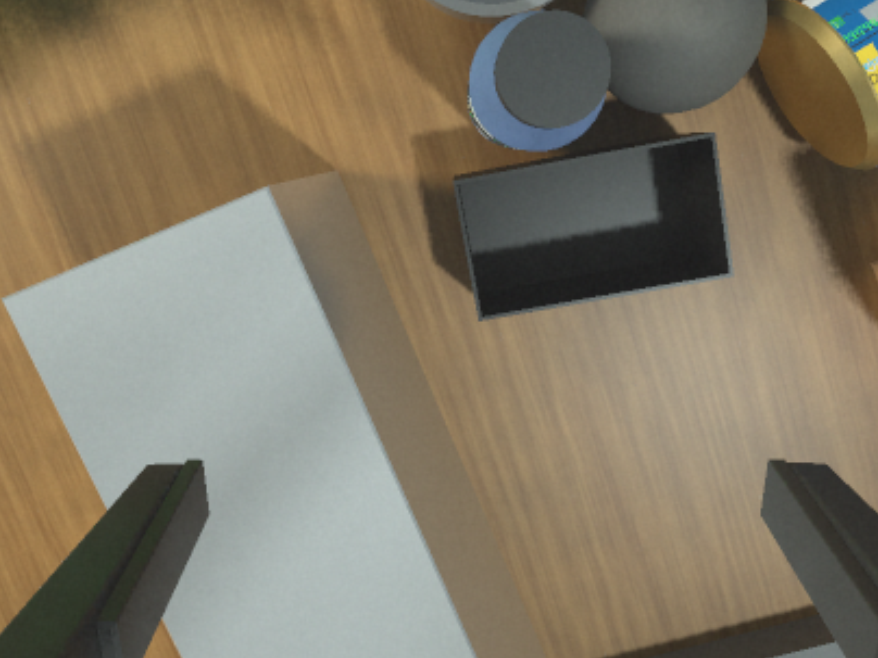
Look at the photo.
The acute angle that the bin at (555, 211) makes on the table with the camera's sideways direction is 11 deg.
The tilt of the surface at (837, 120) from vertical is 0 deg.
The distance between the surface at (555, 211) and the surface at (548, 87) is 14.2 centimeters.
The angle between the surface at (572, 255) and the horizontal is 0 deg.
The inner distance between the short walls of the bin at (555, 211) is 9.5 centimeters.
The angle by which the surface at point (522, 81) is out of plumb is 90 deg.
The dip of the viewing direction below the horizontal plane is 77 deg.
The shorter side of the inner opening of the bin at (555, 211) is 5.2 centimeters.
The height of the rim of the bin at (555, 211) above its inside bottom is 4.8 centimeters.
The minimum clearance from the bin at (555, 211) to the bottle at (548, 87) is 0.6 centimeters.
